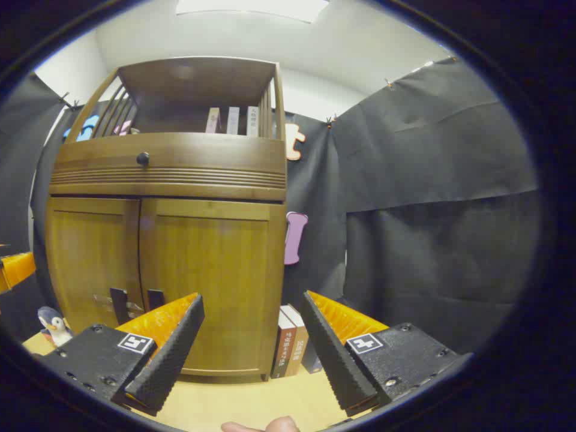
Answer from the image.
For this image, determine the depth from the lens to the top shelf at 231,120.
60.4 cm
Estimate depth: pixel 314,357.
41.7 cm
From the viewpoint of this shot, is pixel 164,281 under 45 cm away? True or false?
true
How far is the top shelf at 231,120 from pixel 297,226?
70.5 cm
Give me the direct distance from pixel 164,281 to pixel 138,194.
19.2 cm
